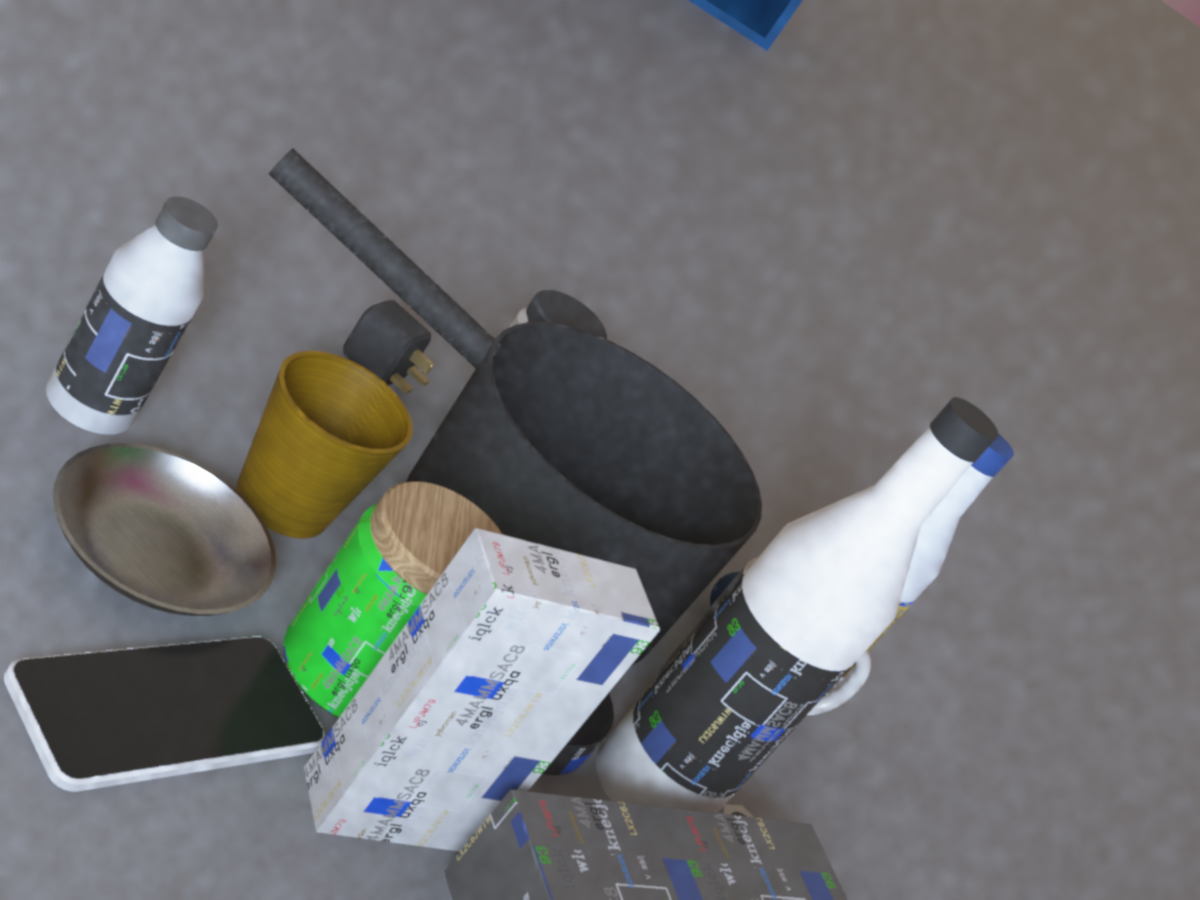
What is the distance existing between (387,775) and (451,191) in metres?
0.743

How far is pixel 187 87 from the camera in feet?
4.383

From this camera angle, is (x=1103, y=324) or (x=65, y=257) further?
(x=1103, y=324)

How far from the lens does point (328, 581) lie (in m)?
0.886

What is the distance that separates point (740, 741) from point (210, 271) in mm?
492

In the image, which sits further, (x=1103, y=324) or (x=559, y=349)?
(x=1103, y=324)

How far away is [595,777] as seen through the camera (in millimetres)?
984

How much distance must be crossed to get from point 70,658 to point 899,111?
191.3 cm

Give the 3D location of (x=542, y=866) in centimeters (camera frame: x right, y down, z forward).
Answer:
(-2.7, 19.4, 80.1)

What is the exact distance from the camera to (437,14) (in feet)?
5.759

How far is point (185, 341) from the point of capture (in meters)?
1.081

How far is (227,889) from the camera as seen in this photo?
780mm

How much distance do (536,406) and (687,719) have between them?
0.297 meters

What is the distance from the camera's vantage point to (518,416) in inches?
45.67

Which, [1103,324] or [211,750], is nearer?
[211,750]

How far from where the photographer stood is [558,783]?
37.87 inches

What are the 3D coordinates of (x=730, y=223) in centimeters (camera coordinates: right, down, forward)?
(13.5, -23.4, 177.4)
